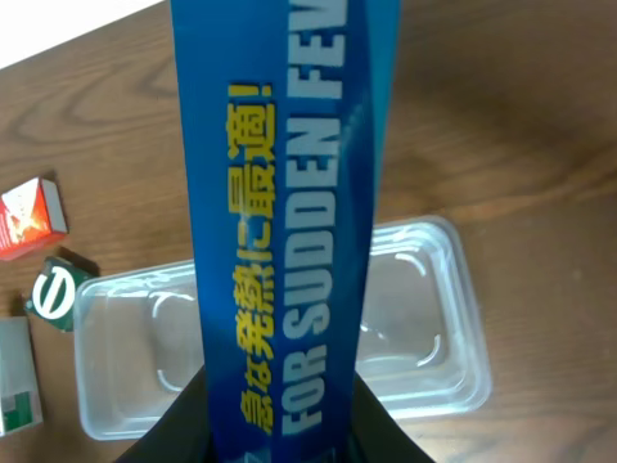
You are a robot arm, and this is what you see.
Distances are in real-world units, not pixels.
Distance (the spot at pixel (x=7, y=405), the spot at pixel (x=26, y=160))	28.8 cm
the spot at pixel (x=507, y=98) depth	39.9 cm
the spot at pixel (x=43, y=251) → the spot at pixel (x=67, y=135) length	14.4 cm
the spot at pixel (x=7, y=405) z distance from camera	40.5 cm
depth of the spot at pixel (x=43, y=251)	47.2 cm
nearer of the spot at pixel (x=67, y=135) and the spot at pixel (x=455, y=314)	the spot at pixel (x=455, y=314)
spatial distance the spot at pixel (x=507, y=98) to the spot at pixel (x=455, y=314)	20.5 cm
